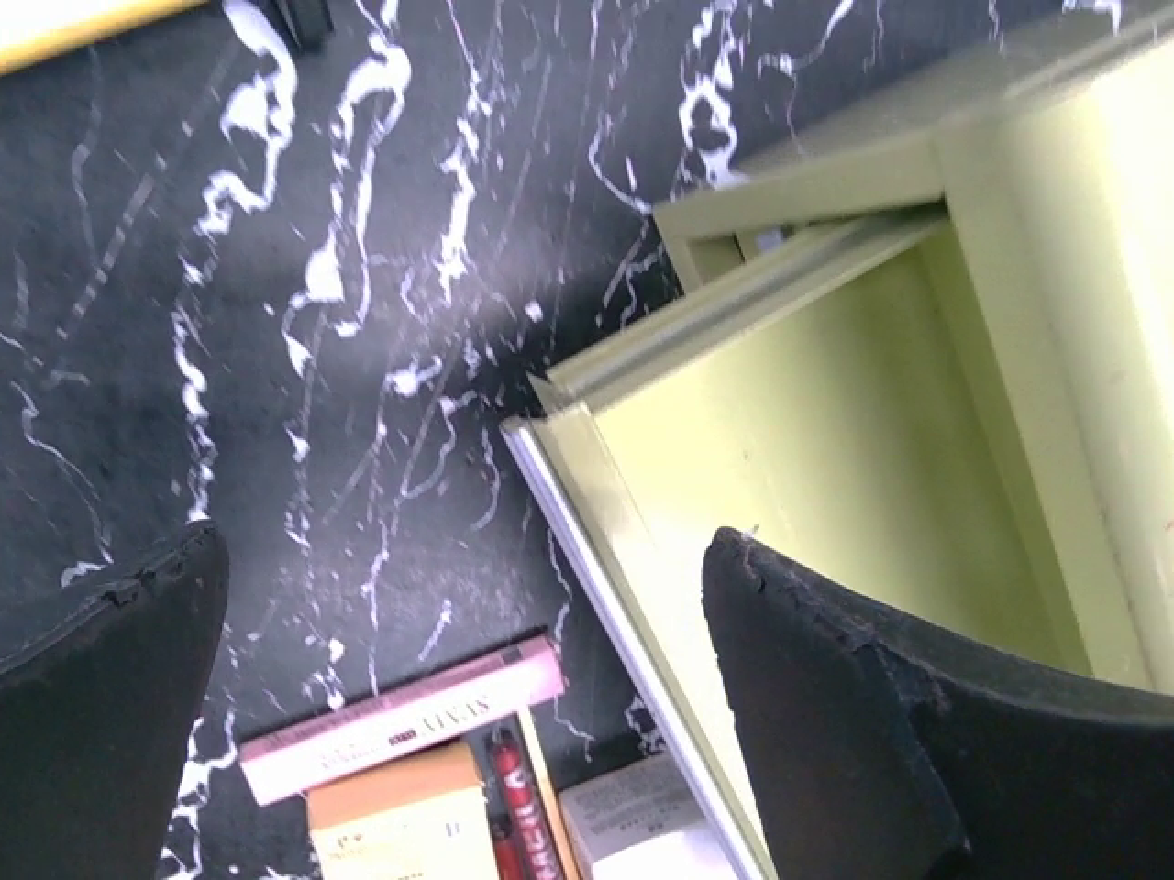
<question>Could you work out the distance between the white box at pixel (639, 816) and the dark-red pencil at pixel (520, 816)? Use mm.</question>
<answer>Somewhere around 49 millimeters.</answer>
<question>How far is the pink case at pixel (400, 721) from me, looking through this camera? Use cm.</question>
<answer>That's 30.8 centimeters.</answer>
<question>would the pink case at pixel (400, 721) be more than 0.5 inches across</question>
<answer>Yes.</answer>
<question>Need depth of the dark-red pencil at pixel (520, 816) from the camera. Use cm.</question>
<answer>The dark-red pencil at pixel (520, 816) sits about 33.0 centimeters away.</answer>
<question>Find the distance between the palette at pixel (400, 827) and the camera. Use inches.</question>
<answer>The palette at pixel (400, 827) sits about 11.5 inches away.</answer>
